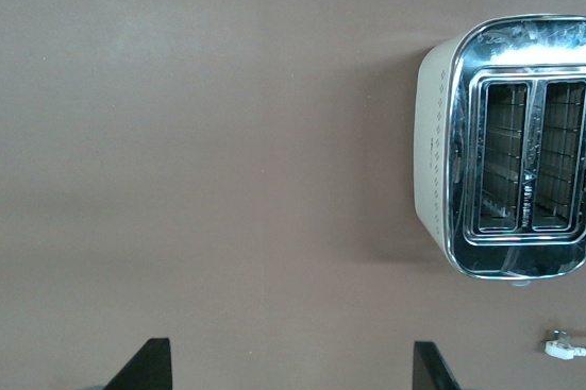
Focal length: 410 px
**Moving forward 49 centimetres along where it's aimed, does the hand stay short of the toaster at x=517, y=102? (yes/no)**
No.

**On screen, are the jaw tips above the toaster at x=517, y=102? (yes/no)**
No.

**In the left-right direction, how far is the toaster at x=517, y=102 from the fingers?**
0.197 metres to the right.

